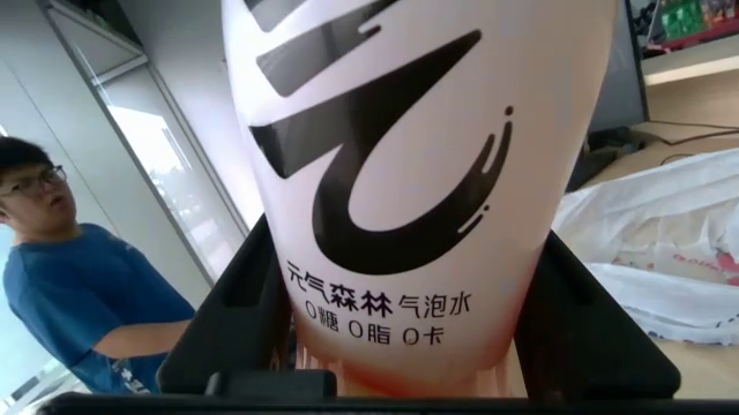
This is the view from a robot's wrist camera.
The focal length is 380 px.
which one closer to camera, the spot at [225, 376] or the spot at [681, 284]?
=> Going with the spot at [225, 376].
distance camera the spot at [467, 223]
[cm]
=> Somewhere near 6.3 cm.
How far is the spot at [267, 191] from where the picture was taken in cm?
=> The depth is 7.1 cm.
Give the 3D distance separating the spot at [647, 362] and the spot at [225, 376]. [cm]
=> approx 7.3 cm
What is the depth value of the spot at [647, 362] in cm?
=> 6.6 cm, roughly.
